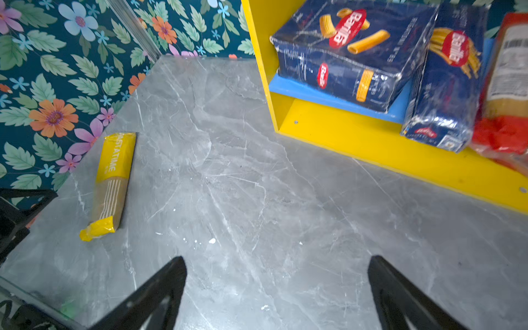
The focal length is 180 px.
Prompt: Does the narrow dark blue Barilla carton located at x=351, y=47 appear somewhere other than right of the photo's centre?
Response: no

Prompt: If the photo were rotated 360 degrees, which side would the yellow-ended bag located at x=118, y=146 end up on, right or left?
Response: left

Prompt: Which way should the camera pan to push the narrow dark blue Barilla carton located at x=351, y=47 out of the frame as quickly as possible: left or right?
Response: left

